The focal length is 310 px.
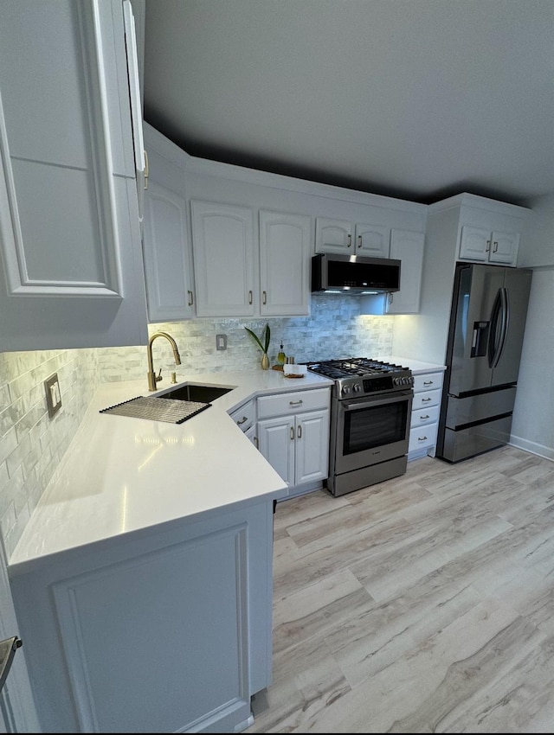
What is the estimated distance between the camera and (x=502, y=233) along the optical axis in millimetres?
2809

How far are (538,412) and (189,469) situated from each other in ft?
11.2

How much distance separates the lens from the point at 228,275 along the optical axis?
2135 millimetres

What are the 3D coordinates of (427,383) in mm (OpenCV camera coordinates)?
(1308, 140, 2703)

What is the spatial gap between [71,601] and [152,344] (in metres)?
1.64

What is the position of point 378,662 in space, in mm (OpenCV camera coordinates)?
(415, 1206, 1266)

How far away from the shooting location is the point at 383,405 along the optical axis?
2.41 m

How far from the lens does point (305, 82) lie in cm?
144

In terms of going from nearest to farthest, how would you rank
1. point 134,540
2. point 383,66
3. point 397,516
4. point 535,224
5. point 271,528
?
point 134,540
point 271,528
point 383,66
point 397,516
point 535,224

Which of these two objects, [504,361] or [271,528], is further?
[504,361]

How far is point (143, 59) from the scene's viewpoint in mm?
1218

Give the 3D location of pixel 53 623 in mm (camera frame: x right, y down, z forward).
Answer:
(-523, 597, 725)

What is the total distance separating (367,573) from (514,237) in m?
3.15

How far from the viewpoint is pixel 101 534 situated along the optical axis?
0.74 meters

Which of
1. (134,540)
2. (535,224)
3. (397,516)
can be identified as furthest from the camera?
(535,224)

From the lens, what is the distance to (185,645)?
84 centimetres

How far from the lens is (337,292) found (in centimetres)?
260

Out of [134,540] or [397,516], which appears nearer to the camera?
[134,540]

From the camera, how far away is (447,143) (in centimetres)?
192

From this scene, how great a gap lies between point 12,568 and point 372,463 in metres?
2.28

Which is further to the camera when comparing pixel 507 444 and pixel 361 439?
pixel 507 444

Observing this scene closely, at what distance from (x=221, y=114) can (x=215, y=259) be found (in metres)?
0.77

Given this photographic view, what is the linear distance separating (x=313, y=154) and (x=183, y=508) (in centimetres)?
224
